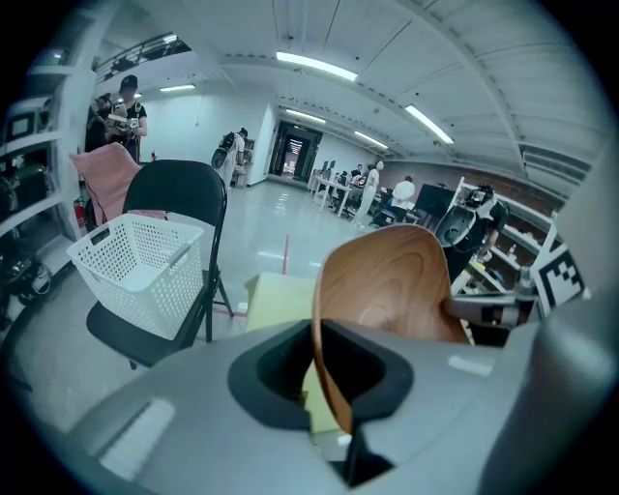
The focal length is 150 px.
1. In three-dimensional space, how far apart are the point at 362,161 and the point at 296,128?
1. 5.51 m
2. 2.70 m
2
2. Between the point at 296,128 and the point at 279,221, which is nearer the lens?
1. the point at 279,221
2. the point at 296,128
1
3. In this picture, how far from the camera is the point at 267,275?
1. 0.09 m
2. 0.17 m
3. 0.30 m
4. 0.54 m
4
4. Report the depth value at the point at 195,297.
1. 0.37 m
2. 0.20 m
1
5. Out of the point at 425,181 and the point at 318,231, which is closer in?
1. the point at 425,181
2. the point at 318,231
2
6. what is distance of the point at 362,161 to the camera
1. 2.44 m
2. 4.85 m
2
